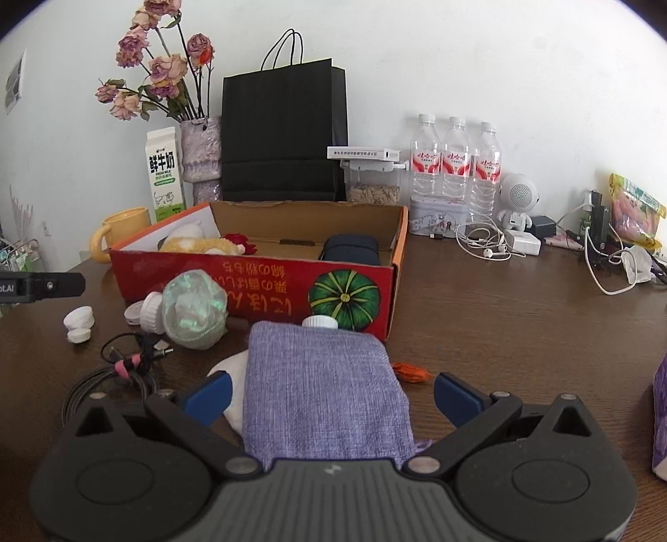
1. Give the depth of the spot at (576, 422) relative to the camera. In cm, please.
5.9 cm
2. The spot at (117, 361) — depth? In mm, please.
200 mm
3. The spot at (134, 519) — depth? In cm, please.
3.0 cm
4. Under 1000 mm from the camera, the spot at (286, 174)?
Yes
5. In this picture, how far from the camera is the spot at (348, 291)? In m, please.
0.245 m
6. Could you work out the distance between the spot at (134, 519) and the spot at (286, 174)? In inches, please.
24.0 in
